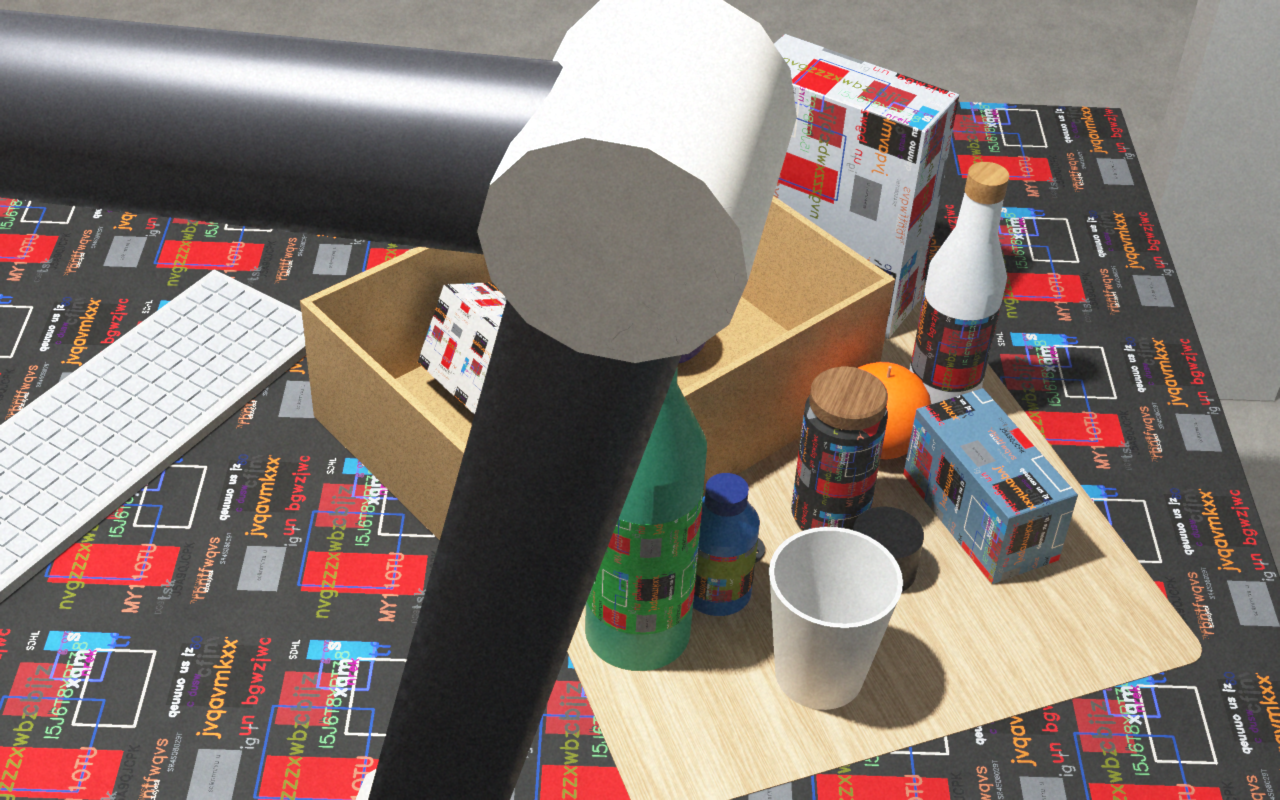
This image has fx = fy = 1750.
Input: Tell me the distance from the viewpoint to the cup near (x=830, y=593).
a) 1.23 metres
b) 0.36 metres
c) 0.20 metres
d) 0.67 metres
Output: a)
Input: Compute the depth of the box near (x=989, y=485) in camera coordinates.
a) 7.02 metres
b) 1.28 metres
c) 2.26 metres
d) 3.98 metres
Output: b)
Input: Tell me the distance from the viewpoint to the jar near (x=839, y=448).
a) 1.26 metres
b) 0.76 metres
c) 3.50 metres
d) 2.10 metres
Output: a)
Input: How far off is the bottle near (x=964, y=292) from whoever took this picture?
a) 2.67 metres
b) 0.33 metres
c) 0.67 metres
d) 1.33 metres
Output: d)
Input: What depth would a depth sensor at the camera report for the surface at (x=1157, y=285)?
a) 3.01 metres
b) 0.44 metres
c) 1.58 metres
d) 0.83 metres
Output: c)
